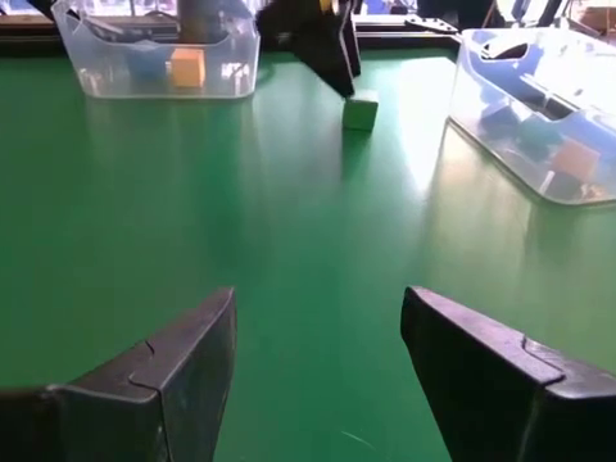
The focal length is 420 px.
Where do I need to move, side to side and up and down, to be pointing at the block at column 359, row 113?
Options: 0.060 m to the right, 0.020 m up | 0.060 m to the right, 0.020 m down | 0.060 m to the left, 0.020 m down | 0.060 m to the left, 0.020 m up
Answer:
0.060 m to the right, 0.020 m up
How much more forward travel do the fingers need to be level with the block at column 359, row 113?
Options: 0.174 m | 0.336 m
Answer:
0.336 m
